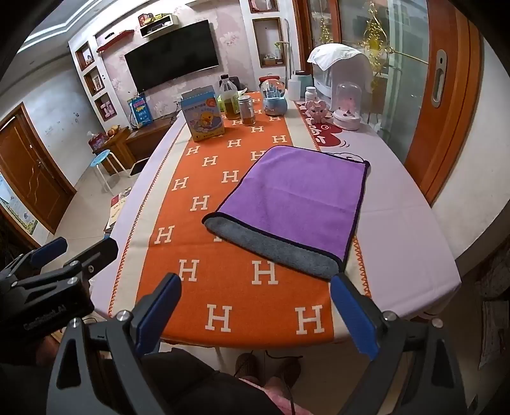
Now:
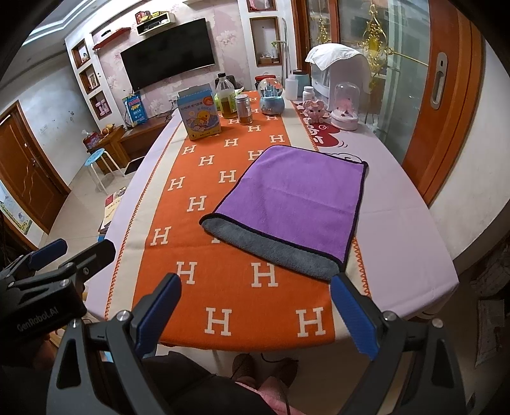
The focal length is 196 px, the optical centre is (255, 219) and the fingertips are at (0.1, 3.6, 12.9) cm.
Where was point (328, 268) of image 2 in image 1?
[328, 266]
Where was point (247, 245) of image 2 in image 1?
[249, 244]
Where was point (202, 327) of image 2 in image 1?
[204, 323]
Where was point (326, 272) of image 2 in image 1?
[326, 271]
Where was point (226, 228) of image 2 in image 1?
[228, 226]
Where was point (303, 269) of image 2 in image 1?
[303, 268]
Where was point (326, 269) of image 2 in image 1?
[326, 268]
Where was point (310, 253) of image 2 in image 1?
[310, 252]
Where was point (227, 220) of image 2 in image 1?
[229, 219]
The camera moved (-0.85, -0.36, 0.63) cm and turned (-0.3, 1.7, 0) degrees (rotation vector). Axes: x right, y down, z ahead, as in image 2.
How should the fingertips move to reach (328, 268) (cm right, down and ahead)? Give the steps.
In image 1: (328, 266)
Lens distortion: small
Without the rotation = (328, 266) rotated by (0.3, -1.7, 0) degrees = (321, 264)
Parallax in x = 321 − 328 = -7 px, too small to triangulate
Depth ≈ 29.6 cm
Right of the camera ≈ 11.8 cm
Down from the camera ≈ 8.0 cm
From the fingertips = (right, down, depth) − fingertips = (11.8, 8.0, 29.6) − (0.1, 3.6, 12.9) = (11.7, 4.4, 16.7) cm
Is that point where the fingertips would close? no
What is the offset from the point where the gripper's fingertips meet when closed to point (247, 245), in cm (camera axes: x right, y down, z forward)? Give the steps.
In image 1: (249, 244)
Lens distortion: small
Without the rotation = (249, 244) rotated by (0.3, -1.7, 0) degrees = (243, 243)
Parallax in x = 243 − 247 = -4 px, too small to triangulate
Depth ≈ 34.6 cm
Right of the camera = (x − centre x) × depth ÷ focal length = (247 − 255) × 34.6 ÷ 196 = -1.4 cm
Down from the camera = (y − centre y) × depth ÷ focal length = (245 − 219) × 34.6 ÷ 196 = 4.6 cm
From the fingertips = (right, down, depth) − fingertips = (-1.4, 4.6, 34.6) − (0.1, 3.6, 12.9) = (-1.5, 1.0, 21.7) cm
Is that point where the fingertips would close? no
